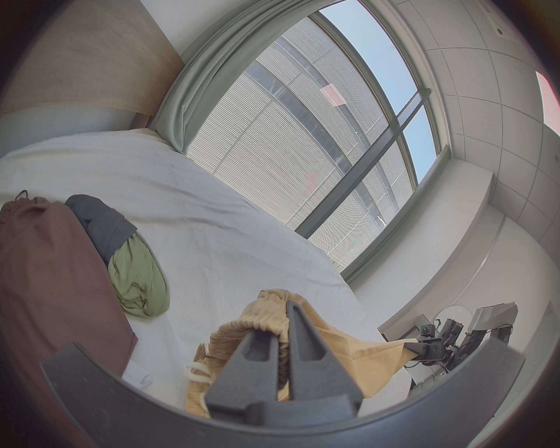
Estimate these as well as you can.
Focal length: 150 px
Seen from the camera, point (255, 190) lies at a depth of 1.26 m.
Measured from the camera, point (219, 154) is 1.02 m away.
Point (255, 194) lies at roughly 1.28 m from the camera.
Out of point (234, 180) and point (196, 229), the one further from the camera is point (234, 180).
